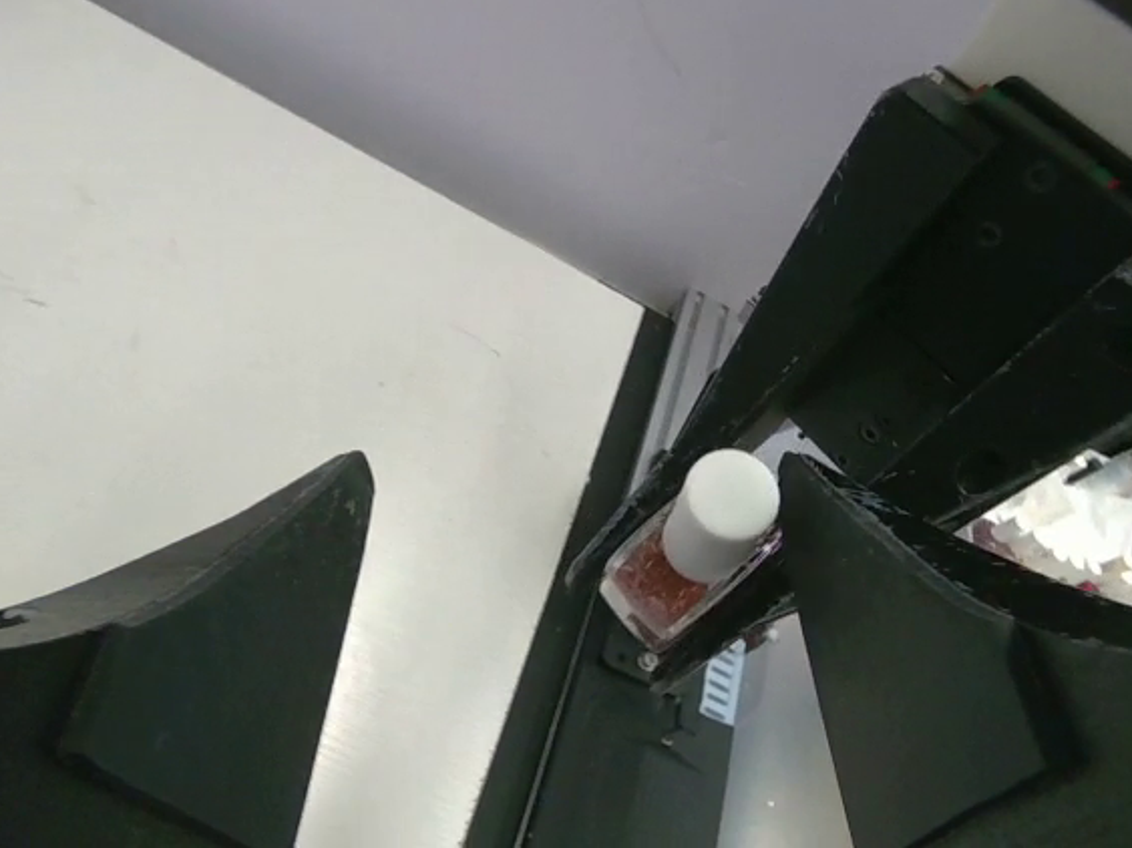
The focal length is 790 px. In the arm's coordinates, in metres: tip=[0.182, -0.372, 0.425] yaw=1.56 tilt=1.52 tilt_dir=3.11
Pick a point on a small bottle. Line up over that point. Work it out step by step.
Small bottle: at (708, 537)
Where the gripper would land: (300, 789)
Gap right in the image ≈ 0.018 m
Gap up in the image ≈ -0.017 m, after correcting for the viewing angle (in raw pixels, the point is above the landing spot)
Image right, in the arm's axes = (cos(yaw), sin(yaw)) = (cos(1.56), sin(1.56)) = (0.011, 1.000)
Image up, in the arm's axes = (-sin(yaw), cos(yaw)) = (-1.000, 0.011)
Move = gap right × image right + gap up × image up = 0.018 × (0.011, 1.000) + (-0.017) × (-1.000, 0.011) = (0.017, 0.018) m
New position = tip + move = (0.182, -0.372) + (0.017, 0.018) = (0.199, -0.354) m
Length of the move = √(0.017² + 0.018²) = 0.025 m
Lined up to begin with (within 0.02 m)? 0.025 ≥ 0.02, so no
